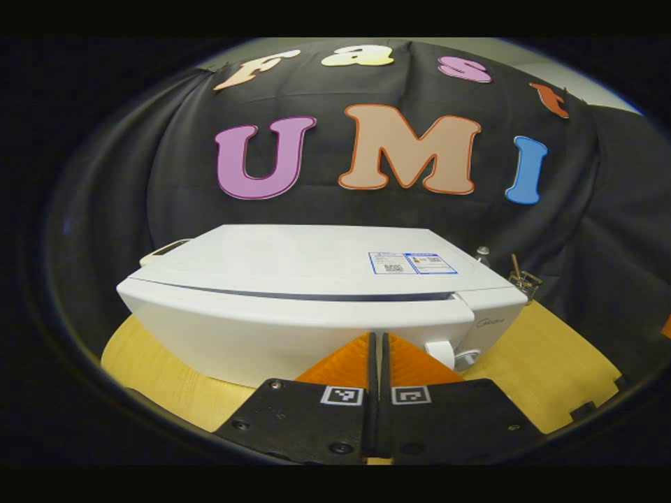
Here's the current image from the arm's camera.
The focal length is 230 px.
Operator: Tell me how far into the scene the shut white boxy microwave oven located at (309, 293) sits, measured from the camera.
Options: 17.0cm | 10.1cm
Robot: 17.0cm
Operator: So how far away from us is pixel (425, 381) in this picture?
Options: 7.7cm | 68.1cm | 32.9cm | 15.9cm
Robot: 7.7cm
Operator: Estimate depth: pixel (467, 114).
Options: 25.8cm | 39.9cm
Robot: 39.9cm
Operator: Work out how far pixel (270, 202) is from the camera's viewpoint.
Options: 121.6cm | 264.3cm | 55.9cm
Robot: 55.9cm
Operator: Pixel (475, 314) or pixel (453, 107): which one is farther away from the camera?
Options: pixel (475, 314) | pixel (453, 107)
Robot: pixel (453, 107)
